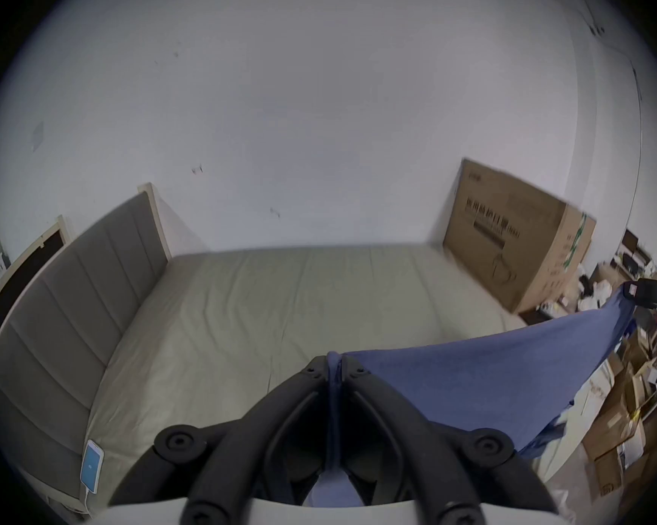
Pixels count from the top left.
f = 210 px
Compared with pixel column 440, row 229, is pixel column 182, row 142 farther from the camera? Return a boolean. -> false
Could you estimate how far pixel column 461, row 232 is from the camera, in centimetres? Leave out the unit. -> 98.0
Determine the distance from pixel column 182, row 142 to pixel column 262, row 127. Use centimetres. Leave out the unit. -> 35.6
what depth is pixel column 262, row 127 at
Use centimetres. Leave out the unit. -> 72.5
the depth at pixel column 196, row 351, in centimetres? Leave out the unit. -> 50.7
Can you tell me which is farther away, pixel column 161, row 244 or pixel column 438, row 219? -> pixel column 438, row 219
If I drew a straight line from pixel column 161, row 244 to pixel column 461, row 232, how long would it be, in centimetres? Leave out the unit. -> 151.6
